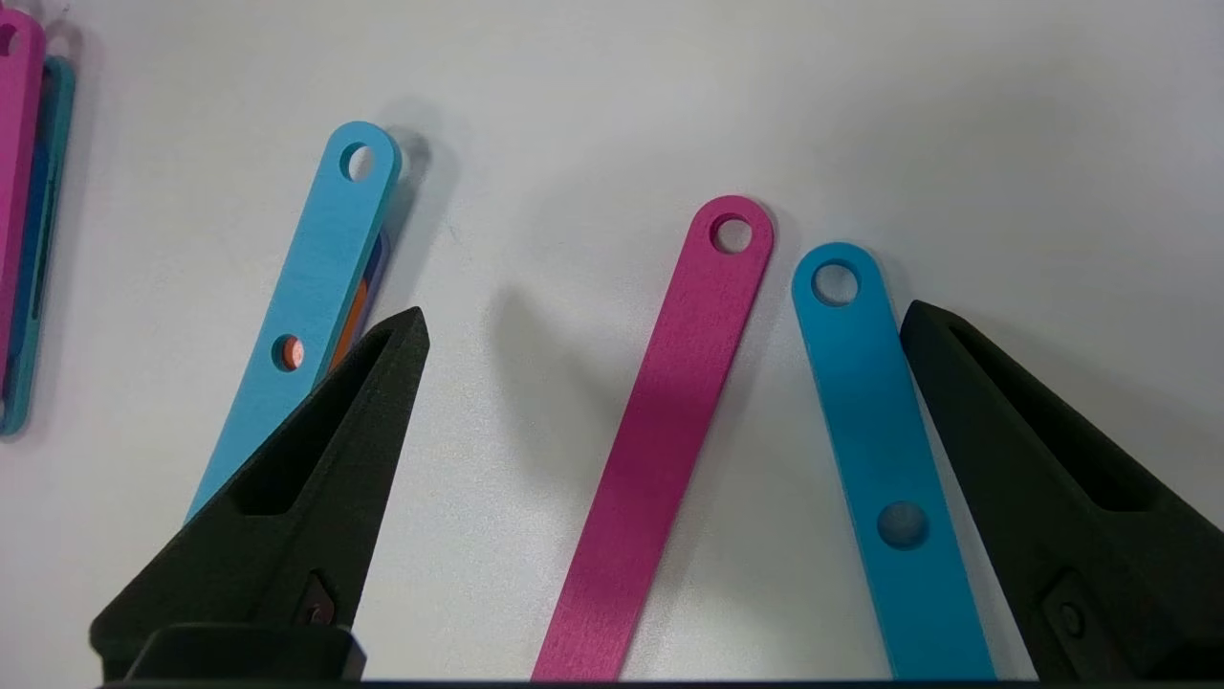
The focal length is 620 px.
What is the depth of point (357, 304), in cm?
15.6
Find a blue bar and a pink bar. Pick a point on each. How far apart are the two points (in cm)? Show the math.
Blue bar: pixel (881, 451), depth ≈ 12.6 cm
Pink bar: pixel (661, 441), depth ≈ 13.7 cm
Offset across the image ≈ 4.4 cm
Depth offset = 13.7 - 12.6 = 1.1 cm
Distance = sqrt(offset across the image^2 + depth offset^2) = sqrt(4.4^2 + 1.1^2) = 4.5 cm
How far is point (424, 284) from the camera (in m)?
0.158
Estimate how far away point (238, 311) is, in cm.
17.1
